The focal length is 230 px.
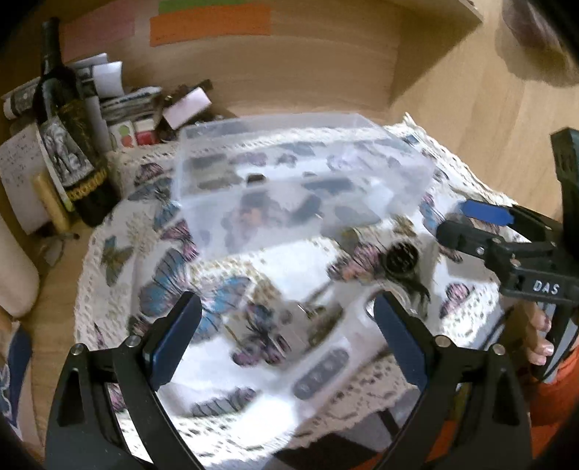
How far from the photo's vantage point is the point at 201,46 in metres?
0.259

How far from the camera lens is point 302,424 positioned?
0.347 feet

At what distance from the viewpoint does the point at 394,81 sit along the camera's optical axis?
414mm

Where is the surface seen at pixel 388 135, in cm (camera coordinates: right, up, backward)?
(13.0, 12.9, -25.4)

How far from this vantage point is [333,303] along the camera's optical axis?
0.568ft

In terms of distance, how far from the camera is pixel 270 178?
0.286 m

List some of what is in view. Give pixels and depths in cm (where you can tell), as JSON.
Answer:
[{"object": "white remote", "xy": [325, 366], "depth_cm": 12.1}, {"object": "dark wine bottle", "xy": [67, 130]}, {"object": "clear plastic bin", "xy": [380, 141]}, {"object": "butterfly cloth", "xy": [273, 266], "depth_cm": 19.4}]

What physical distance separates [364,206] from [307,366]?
6.09 inches

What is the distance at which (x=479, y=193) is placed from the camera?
30.6 cm

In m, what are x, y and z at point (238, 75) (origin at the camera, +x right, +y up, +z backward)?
(-0.092, 0.285, -0.324)

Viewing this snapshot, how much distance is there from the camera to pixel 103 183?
20.6cm

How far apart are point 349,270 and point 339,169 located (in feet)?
0.569

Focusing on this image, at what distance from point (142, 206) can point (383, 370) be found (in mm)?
295

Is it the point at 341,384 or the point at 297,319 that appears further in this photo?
the point at 297,319

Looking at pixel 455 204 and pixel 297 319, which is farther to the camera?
pixel 455 204

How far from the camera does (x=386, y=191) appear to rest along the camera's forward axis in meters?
0.207

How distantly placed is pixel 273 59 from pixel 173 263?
0.380m

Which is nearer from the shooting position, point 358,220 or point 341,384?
point 341,384
